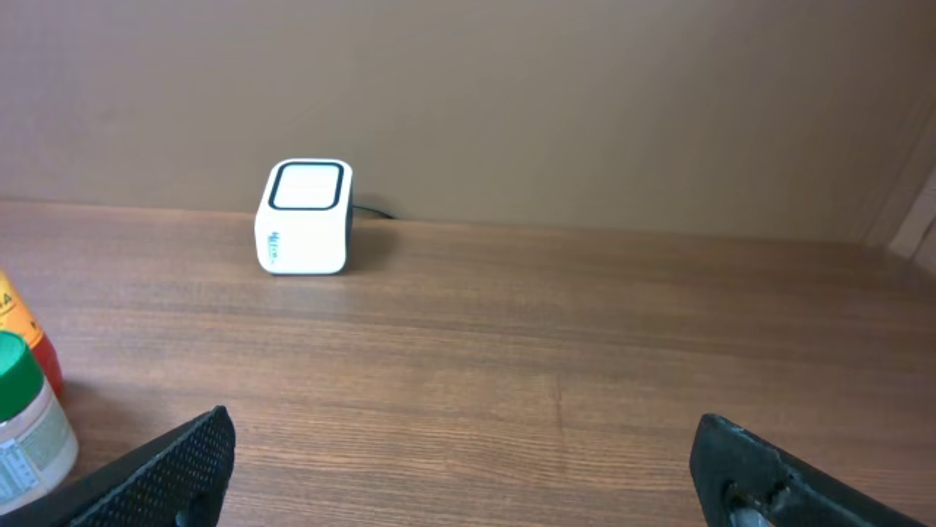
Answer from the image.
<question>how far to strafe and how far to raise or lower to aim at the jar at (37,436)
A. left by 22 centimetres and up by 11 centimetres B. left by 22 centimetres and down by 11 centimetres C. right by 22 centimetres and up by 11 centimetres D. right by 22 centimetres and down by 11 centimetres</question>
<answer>B</answer>
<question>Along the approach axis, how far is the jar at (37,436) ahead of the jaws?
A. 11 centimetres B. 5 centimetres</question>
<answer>A</answer>
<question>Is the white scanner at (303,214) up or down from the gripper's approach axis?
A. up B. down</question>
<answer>B</answer>
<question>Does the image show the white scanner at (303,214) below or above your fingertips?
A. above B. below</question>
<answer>A</answer>
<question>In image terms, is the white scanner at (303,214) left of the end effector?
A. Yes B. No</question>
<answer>A</answer>
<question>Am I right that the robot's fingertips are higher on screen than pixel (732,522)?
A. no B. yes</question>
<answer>B</answer>
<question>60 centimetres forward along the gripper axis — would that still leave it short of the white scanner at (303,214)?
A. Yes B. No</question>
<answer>B</answer>
